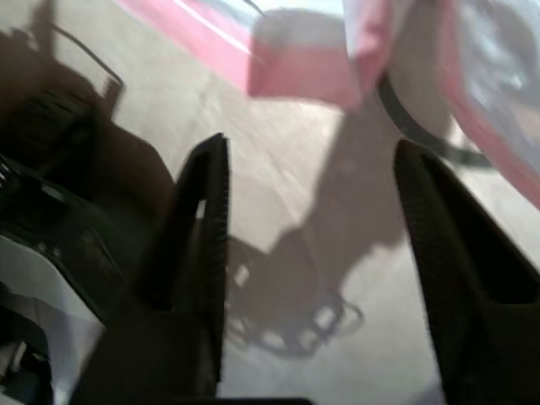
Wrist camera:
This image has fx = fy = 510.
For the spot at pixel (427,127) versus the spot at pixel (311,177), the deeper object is the spot at pixel (311,177).
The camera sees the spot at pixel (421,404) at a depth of seventy-four centimetres.
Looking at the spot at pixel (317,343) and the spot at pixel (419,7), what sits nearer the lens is the spot at pixel (419,7).
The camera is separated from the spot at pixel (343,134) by fifty-eight centimetres.
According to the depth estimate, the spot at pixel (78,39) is fifty-nine centimetres from the camera.
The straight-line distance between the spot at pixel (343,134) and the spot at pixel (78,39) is thirty-three centimetres.
